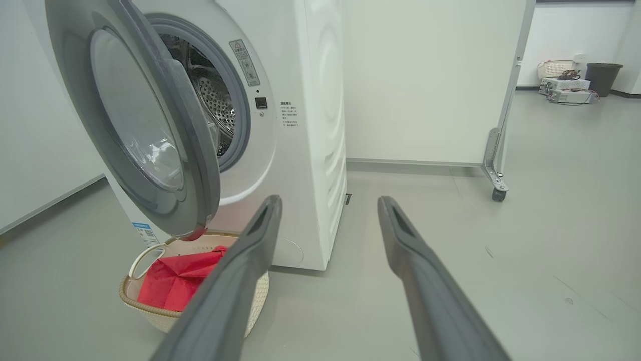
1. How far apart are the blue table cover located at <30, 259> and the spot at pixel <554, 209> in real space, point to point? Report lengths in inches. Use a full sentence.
I can't tell, because I don't see any blue table cover.
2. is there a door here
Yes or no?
yes
